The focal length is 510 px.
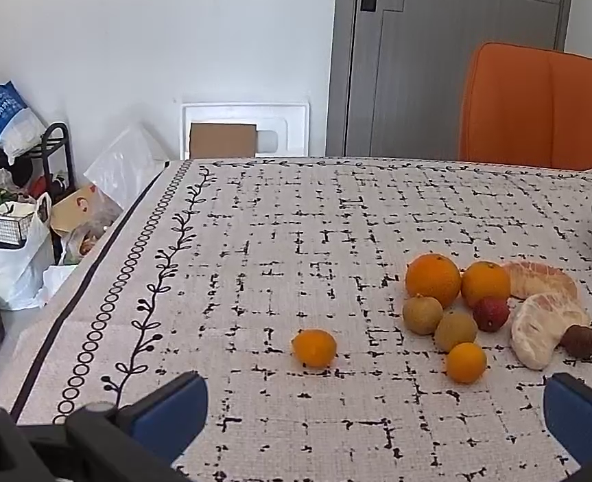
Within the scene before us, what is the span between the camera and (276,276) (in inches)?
15.38

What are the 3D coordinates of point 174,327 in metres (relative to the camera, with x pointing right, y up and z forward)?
(-0.084, -0.058, 0.342)

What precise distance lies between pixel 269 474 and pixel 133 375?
11.3 cm

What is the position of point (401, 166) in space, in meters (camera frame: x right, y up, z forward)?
(0.133, 0.096, 0.639)

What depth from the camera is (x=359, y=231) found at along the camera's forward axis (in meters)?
0.464

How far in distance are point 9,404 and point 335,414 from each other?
19.8 centimetres

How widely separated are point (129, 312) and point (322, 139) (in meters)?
1.603

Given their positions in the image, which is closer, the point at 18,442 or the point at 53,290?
the point at 18,442

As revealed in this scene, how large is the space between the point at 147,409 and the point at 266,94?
1.795 m

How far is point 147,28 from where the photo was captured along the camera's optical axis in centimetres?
169.1

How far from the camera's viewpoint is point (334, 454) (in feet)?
0.807

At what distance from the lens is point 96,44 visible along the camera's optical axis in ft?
5.600

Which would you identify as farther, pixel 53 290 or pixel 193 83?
pixel 193 83

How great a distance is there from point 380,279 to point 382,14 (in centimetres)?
153.9

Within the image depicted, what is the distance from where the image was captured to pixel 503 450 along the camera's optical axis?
0.790ft

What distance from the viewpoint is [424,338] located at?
33.3 cm

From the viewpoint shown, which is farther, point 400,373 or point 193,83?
point 193,83

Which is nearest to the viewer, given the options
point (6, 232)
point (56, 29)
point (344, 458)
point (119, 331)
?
point (344, 458)

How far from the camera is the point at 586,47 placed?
1540 mm

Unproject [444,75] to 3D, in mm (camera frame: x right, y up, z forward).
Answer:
(535, 616, 1765)

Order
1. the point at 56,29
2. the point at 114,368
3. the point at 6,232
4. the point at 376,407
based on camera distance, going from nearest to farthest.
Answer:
the point at 376,407
the point at 114,368
the point at 6,232
the point at 56,29

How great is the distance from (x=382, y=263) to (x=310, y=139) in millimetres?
1521

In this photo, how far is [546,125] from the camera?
2.991 feet
